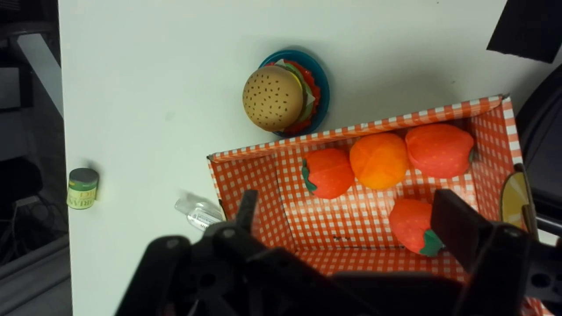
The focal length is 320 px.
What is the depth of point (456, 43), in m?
0.30
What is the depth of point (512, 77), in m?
0.29
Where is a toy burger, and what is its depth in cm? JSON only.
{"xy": [286, 95], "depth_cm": 31.4}
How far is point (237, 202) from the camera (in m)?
0.35
